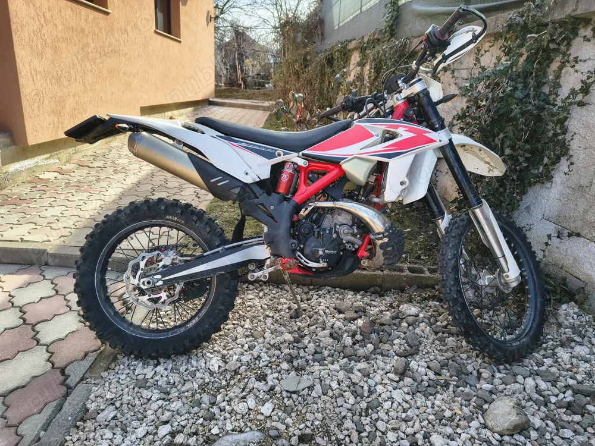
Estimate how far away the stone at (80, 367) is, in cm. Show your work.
Edges: (98, 350), (71, 389)
Physical span ~ 18.3 cm
Span in pixels = sqrt((98 - 71)**2 + (389 - 350)**2) = 47 px
Focal length ~ 410 px
Distance = focal length * physical span / span in pixels = 410 * 18.3 / 47 = 159.6 cm
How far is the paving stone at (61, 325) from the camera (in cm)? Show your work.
Edges: (35, 337), (79, 317)
Physical span ~ 21.2 cm
Span in pixels = sqrt((79 - 35)**2 + (337 - 317)**2) = 48 px
Distance = focal length * physical span / span in pixels = 410 * 21.2 / 48 = 181.1 cm
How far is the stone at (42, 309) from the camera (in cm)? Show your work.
Edges: (23, 317), (66, 301)
Physical span ~ 21.2 cm
Span in pixels = sqrt((66 - 23)**2 + (317 - 301)**2) = 46 px
Distance = focal length * physical span / span in pixels = 410 * 21.2 / 46 = 189.0 cm
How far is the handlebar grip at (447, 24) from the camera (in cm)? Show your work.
Edges: (437, 37), (464, 11)
Physical span ~ 14.3 cm
Span in pixels = sqrt((464 - 437)**2 + (37 - 11)**2) = 37 px
Distance = focal length * physical span / span in pixels = 410 * 14.3 / 37 = 158.5 cm
